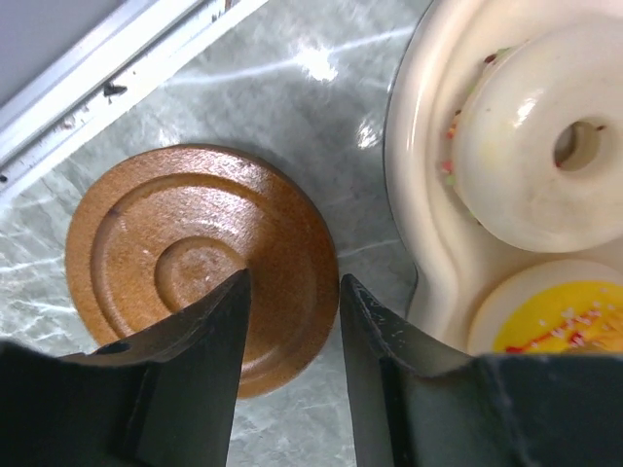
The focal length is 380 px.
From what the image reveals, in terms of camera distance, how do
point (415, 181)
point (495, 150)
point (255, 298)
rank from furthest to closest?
point (255, 298), point (415, 181), point (495, 150)

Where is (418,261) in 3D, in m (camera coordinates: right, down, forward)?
(0.041, 0.010, 0.144)

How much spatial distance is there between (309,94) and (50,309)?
0.485ft

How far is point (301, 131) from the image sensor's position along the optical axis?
0.144 m

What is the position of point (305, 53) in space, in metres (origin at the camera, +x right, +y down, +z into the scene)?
(-0.002, -0.065, 0.136)

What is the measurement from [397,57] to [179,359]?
122mm

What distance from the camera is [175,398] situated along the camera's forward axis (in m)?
0.066

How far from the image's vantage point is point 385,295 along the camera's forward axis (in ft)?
0.536

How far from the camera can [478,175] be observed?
0.116 metres

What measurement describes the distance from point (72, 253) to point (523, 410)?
16.4 centimetres

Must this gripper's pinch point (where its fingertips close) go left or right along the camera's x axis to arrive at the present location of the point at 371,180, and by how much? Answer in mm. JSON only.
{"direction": "right", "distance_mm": 30}

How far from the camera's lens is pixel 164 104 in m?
0.142

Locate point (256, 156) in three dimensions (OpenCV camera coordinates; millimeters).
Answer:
(-21, -31, 147)

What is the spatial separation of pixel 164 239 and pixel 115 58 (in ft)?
0.230

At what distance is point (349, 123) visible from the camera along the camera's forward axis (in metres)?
0.143

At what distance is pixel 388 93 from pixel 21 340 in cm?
19.5

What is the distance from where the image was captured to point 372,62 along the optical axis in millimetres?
136

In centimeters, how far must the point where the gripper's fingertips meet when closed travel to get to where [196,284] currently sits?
4.1

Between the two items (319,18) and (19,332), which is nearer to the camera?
(319,18)

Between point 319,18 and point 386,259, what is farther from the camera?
point 386,259

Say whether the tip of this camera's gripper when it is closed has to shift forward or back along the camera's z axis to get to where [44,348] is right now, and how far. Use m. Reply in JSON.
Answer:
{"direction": "forward", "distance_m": 0.027}

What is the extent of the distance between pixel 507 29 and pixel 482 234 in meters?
0.071

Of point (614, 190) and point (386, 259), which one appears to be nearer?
point (614, 190)

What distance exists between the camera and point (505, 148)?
111 mm

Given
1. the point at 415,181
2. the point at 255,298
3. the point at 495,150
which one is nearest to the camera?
the point at 495,150

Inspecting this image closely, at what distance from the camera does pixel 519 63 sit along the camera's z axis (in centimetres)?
10.8

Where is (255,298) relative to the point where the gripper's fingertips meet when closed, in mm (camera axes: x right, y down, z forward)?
(-16, 8, 6)
